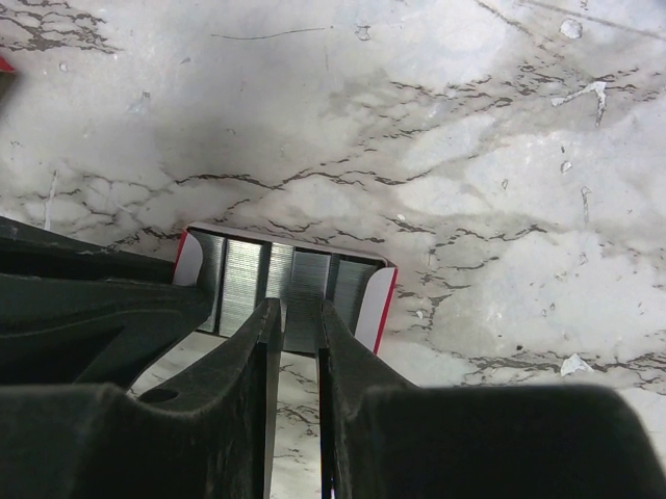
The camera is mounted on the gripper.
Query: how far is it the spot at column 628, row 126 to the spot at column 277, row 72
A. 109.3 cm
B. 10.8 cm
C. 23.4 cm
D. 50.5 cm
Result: B
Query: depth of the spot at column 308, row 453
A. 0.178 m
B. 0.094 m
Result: A
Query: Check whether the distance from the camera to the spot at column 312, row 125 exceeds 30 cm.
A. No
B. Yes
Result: A
